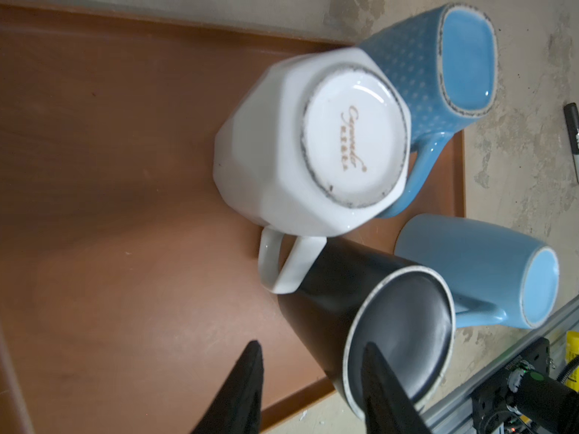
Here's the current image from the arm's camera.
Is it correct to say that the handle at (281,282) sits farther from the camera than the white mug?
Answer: yes
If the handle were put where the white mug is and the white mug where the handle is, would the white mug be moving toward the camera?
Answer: no
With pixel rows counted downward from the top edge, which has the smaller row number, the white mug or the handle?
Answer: the white mug
